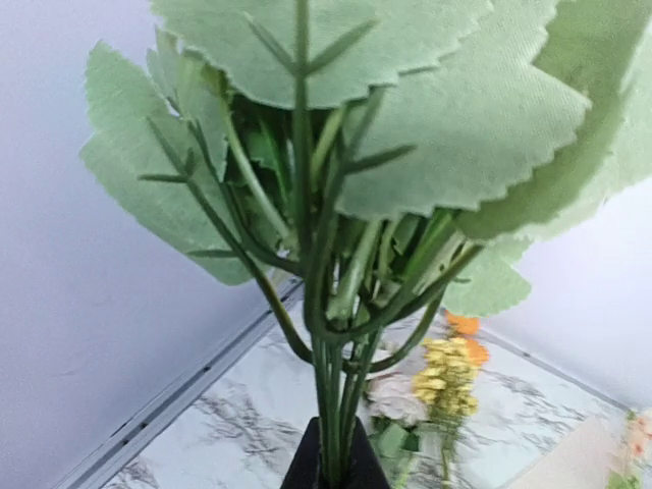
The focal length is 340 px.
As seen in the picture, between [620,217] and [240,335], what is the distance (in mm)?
586

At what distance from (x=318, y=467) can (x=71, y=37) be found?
23.8cm

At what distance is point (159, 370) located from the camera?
362mm

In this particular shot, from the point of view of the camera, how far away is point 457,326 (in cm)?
53.6

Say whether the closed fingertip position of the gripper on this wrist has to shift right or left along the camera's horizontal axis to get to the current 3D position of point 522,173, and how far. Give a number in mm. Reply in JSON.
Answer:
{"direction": "right", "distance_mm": 32}

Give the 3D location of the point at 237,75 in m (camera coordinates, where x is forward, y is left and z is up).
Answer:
(0.052, 0.016, 0.030)

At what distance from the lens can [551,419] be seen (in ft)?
1.389

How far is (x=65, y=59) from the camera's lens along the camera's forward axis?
13.8cm

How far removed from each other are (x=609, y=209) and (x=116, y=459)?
712 mm

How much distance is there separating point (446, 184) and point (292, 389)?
395mm

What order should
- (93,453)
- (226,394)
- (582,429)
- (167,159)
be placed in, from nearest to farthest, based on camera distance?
(167,159)
(93,453)
(226,394)
(582,429)

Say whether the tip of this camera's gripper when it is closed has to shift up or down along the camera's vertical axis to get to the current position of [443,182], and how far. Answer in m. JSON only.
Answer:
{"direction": "up", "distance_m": 0.065}

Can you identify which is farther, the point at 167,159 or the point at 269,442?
the point at 269,442

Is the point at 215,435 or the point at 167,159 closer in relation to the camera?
the point at 167,159

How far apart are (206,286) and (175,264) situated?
7.2 cm

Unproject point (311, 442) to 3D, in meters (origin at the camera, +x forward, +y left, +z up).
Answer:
(0.076, 0.005, -0.047)

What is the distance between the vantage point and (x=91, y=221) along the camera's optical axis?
213mm

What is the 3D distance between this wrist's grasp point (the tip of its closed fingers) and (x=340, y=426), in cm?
1.8

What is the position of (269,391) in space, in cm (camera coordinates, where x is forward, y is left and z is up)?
(39.2, 7.7, -17.1)

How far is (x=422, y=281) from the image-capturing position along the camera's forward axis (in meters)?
0.071

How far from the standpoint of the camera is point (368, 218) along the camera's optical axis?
0.062 meters

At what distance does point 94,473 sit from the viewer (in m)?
0.247

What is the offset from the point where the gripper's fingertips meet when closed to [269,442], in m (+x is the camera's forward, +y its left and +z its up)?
(0.246, 0.071, -0.160)

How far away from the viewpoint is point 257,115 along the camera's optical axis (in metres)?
0.060

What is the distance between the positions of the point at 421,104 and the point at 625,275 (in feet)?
1.914

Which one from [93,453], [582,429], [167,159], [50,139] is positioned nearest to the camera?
[167,159]

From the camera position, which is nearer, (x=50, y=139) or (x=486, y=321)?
(x=50, y=139)
